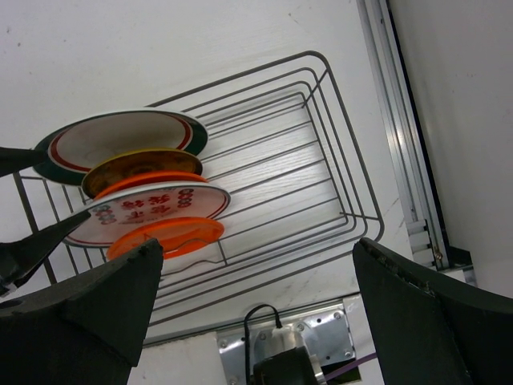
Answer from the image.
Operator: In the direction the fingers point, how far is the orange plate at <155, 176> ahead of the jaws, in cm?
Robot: Approx. 16.6 cm.
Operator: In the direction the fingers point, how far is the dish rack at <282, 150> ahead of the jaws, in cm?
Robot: Approx. 29.2 cm.
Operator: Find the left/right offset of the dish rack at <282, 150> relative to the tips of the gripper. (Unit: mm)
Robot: Right 38 mm.
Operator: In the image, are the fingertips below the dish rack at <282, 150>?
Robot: Yes.
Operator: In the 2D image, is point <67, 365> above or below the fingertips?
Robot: Below.
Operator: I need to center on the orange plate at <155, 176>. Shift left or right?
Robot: Left.
